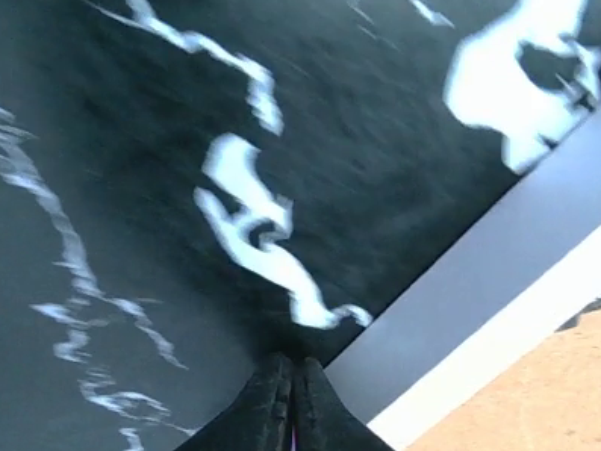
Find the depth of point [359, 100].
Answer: 108 millimeters
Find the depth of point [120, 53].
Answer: 95 millimeters
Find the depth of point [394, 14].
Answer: 99 millimeters
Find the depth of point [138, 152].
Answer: 106 millimeters
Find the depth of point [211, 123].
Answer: 105 millimeters
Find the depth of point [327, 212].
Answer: 122 millimeters
